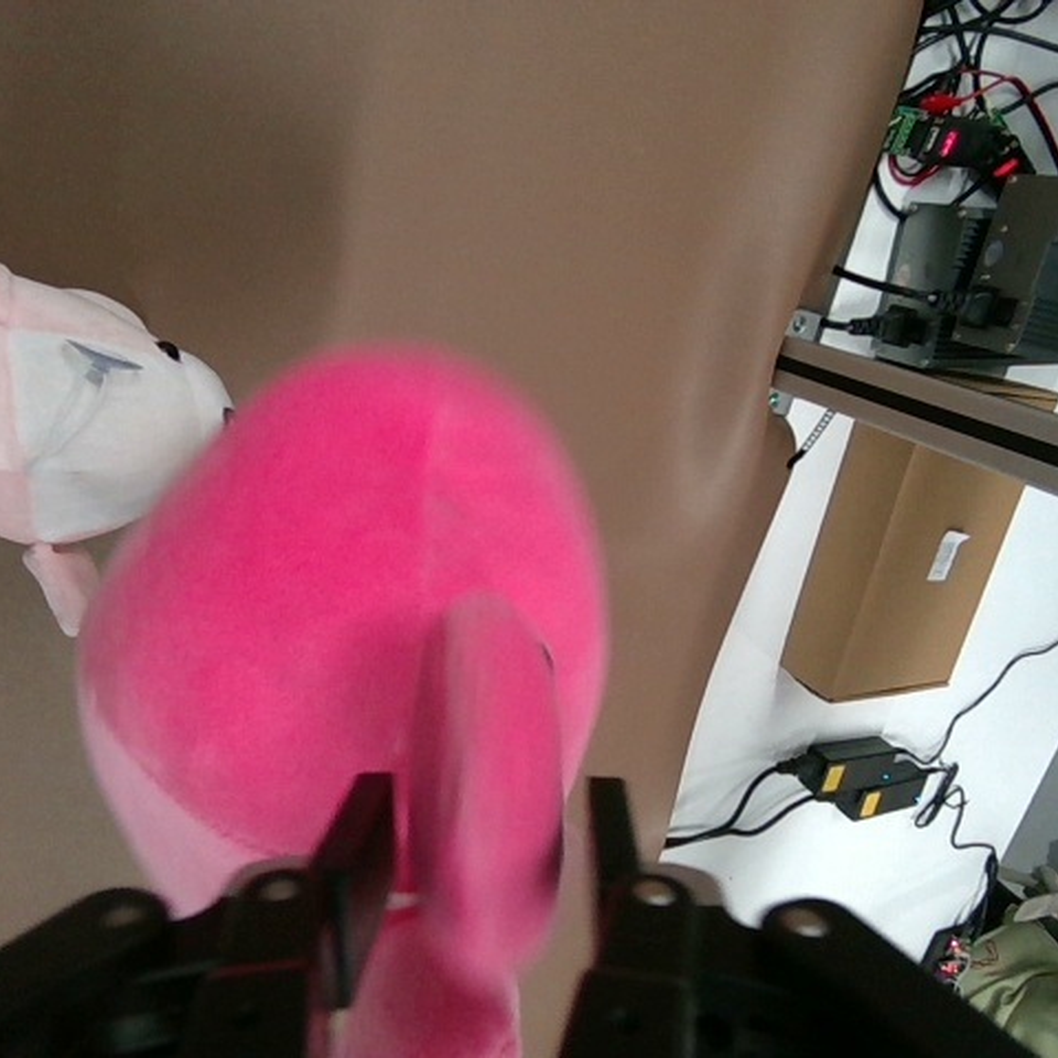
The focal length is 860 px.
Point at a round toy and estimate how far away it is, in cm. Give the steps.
Location: (320, 598)
Endpoints: (80, 637), (586, 749)
Size in the image = √((586 − 80)² + (749 − 637)²) = 518 px
Physical size ≈ 12.2 cm
Distance = focal length × physical size ÷ size in the image = 860 × 12.2 ÷ 518 = 20.3 cm
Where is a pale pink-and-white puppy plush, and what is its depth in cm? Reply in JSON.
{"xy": [20, 406], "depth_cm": 29.2}
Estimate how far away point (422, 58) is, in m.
0.454
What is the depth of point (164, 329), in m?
0.453
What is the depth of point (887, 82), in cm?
60.1
